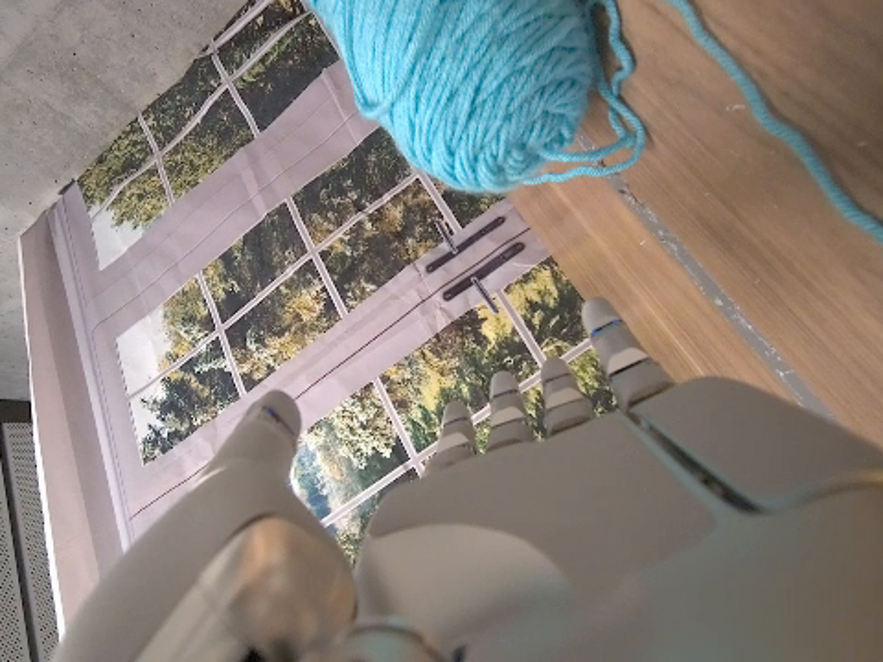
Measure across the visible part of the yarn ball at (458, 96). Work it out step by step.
Real size ≈ 11.7 cm
Opposite edges: (355, 96), (587, 96)
Size in pixels = 587 - 355 = 232 px
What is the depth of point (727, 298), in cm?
22.4
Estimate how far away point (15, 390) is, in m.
1.333
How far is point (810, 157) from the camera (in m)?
0.132
